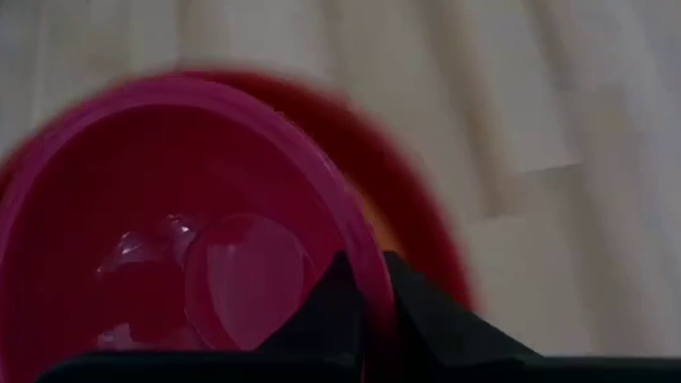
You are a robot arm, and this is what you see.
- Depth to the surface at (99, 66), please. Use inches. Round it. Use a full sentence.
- The surface at (99, 66) appears at a camera distance of 14 in.
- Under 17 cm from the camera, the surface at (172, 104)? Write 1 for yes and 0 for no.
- 1
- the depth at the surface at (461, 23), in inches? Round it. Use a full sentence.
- From where the picture was taken, the surface at (461, 23) is about 12 in away.
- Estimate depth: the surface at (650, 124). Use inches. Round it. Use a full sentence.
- Seen from the camera, the surface at (650, 124) lies at a depth of 11 in.
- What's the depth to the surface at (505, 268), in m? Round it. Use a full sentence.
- From the lens, the surface at (505, 268) is about 0.26 m away.
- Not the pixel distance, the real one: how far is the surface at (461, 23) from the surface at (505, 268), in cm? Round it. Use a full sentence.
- As the crow flies, the surface at (461, 23) to the surface at (505, 268) is 18 cm.
